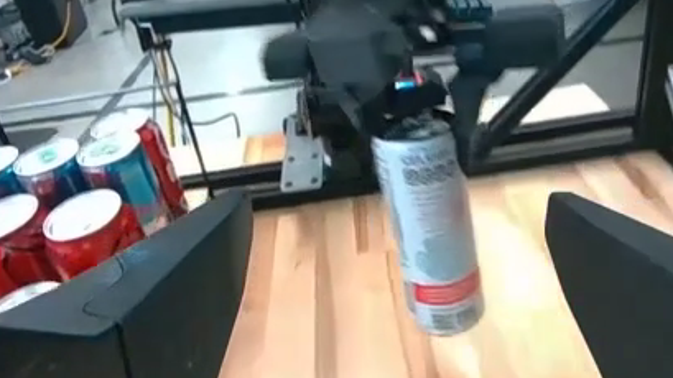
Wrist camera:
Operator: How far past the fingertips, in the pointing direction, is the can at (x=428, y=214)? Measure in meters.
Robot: 0.204 m
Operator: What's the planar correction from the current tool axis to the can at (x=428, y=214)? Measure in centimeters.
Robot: 3.8 cm to the right, 11.8 cm down
